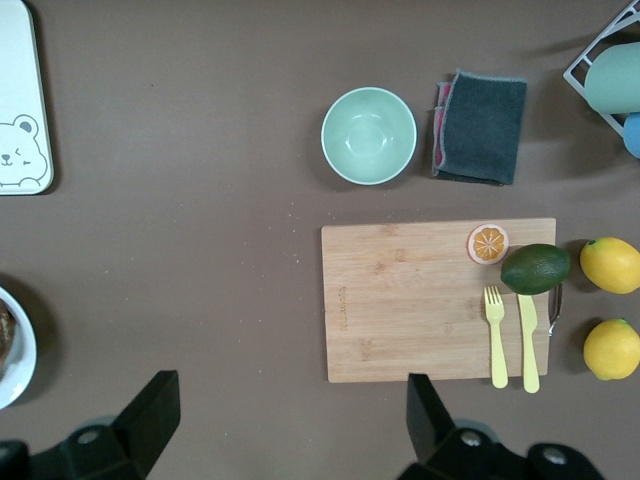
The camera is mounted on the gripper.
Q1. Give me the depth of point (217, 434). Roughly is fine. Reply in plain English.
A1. Roughly 62 centimeters from the viewpoint.

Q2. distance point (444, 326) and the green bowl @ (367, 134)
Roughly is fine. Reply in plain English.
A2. roughly 30 centimeters

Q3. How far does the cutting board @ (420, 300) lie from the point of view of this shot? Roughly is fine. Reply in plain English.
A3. About 56 centimeters.

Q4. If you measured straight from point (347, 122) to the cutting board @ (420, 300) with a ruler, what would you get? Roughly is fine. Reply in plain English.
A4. Somewhere around 27 centimeters.

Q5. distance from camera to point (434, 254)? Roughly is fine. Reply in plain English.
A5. Close to 55 centimeters.

